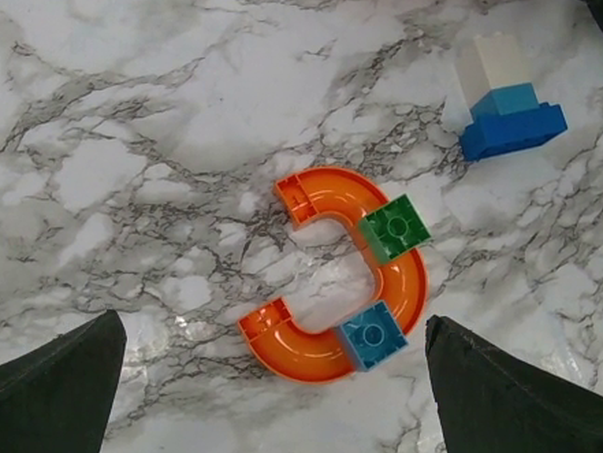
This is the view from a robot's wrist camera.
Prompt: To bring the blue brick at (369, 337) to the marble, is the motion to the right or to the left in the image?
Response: Left.

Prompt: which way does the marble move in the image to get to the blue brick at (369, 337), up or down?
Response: Down.

